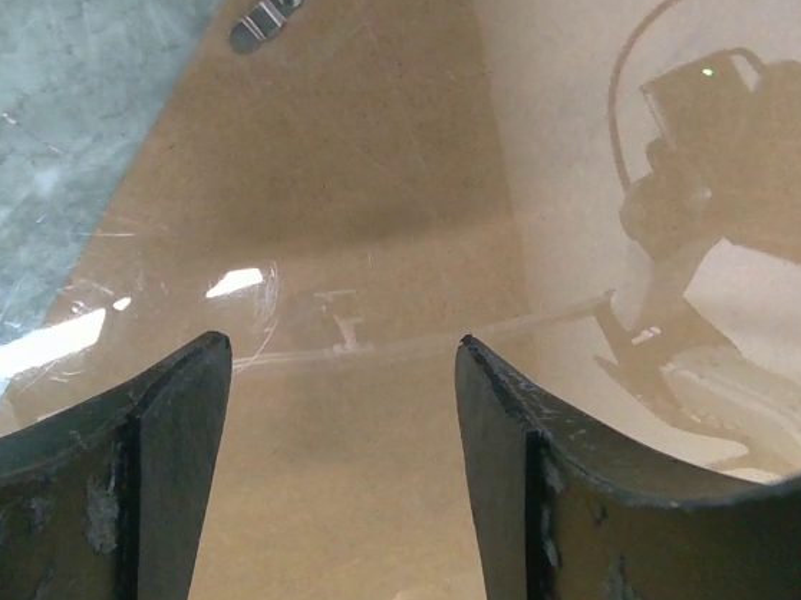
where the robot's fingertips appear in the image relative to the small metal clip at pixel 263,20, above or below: below
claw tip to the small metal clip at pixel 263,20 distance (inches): 3.3
